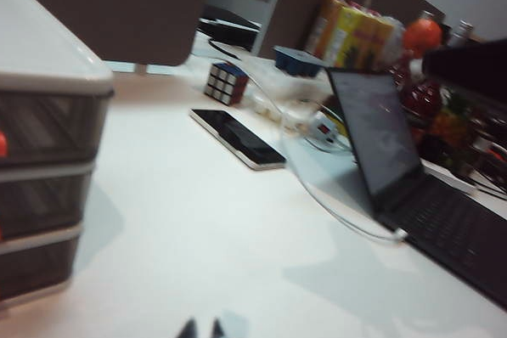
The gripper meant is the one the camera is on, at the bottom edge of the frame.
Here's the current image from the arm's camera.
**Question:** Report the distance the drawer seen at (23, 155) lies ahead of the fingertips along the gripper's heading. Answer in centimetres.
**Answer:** 11.3 centimetres

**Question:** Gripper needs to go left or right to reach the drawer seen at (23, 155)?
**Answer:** left

